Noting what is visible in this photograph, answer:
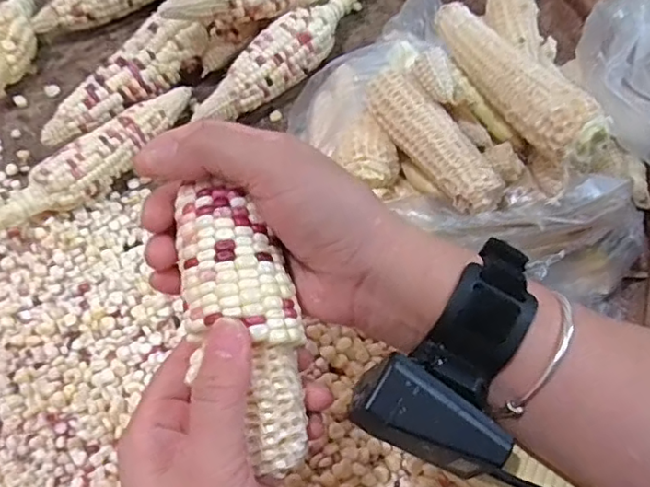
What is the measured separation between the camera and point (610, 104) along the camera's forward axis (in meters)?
0.385

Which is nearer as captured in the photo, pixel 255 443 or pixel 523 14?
pixel 255 443

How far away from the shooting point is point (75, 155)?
0.502m

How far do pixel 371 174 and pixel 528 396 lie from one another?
176 millimetres

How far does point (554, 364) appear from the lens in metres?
0.247

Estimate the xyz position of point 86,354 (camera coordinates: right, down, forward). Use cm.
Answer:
(-16.8, 8.2, 42.6)

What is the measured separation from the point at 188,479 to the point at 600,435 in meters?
0.173

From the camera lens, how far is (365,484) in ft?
1.136

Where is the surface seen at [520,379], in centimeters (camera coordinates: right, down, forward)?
(8.7, 6.1, 25.4)

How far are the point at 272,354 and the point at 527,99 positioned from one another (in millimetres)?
212

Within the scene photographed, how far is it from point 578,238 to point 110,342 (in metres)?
0.336

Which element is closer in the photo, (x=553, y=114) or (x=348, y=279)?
(x=348, y=279)

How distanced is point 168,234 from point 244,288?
1.93 inches

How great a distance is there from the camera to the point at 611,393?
245 mm

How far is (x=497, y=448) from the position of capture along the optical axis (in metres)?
0.245

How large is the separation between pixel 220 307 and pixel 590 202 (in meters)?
0.249

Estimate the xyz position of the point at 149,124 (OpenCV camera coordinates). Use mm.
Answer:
(-147, -96, 534)

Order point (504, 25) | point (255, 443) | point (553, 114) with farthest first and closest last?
1. point (504, 25)
2. point (553, 114)
3. point (255, 443)

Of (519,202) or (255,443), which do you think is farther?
(519,202)

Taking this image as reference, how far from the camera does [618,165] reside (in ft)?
1.394

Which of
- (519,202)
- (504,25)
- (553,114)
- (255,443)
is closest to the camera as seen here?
(255,443)

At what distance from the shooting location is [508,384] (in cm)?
25.6

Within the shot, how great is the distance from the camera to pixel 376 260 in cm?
25.4
